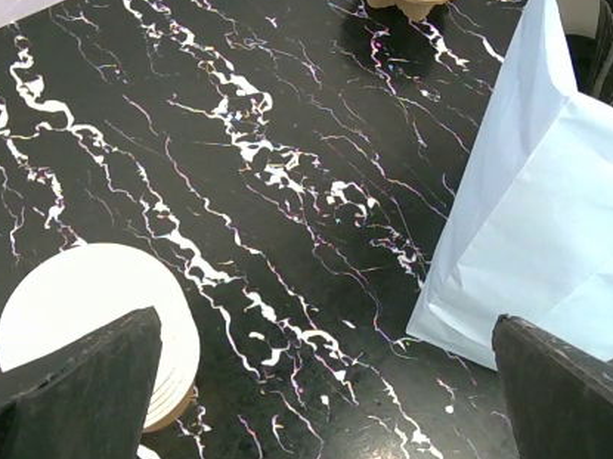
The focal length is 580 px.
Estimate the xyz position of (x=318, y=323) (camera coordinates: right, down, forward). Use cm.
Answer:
(0.9, 7.1, 43.1)

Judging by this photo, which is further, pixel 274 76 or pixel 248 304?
pixel 274 76

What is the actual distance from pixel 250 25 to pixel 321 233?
23.1cm

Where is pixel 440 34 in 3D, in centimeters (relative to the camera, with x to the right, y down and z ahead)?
(13.4, -19.4, 57.3)

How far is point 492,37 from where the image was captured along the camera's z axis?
0.576 m

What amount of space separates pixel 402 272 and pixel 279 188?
0.123 m

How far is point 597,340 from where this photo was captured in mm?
306

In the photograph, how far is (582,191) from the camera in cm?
22.0

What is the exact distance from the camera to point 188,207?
470mm

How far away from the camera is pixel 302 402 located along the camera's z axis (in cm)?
40.4

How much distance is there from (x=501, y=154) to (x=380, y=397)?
0.220 m

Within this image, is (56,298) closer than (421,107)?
Yes

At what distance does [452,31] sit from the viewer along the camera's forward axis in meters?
0.576

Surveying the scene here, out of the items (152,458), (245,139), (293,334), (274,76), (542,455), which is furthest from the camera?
(274,76)

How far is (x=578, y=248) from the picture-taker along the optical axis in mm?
248

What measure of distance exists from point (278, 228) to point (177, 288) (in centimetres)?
18.2

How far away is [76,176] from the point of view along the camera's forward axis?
478 mm

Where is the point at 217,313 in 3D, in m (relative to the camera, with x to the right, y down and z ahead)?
(-0.066, 0.063, 0.431)

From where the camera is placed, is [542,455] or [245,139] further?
[245,139]

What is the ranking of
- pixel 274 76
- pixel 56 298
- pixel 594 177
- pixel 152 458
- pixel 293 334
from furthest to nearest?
pixel 274 76 → pixel 293 334 → pixel 152 458 → pixel 56 298 → pixel 594 177

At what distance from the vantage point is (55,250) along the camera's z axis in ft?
1.468

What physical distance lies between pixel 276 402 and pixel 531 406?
30.4 centimetres

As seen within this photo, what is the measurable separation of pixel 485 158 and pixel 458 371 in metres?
0.199
